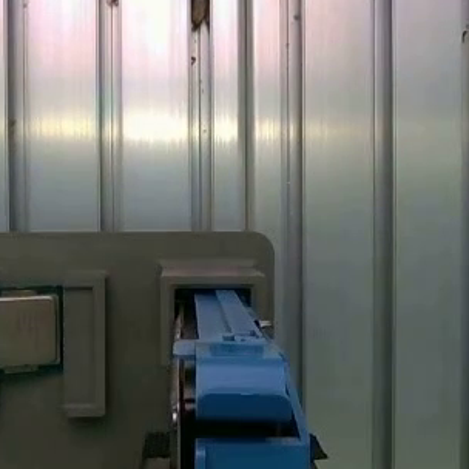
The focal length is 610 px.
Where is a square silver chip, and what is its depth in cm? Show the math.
Location: (17, 320)
Edges: (19, 290), (19, 371)
Span in pixels = 371 - 290 = 81 px
Real span ~ 3.3 cm
Distance from the camera = focal length * real span / span in pixels = 610 * 3.3 / 81 = 24.9 cm
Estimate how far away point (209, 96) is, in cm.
27.1
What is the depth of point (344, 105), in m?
0.27
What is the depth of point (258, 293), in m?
0.23
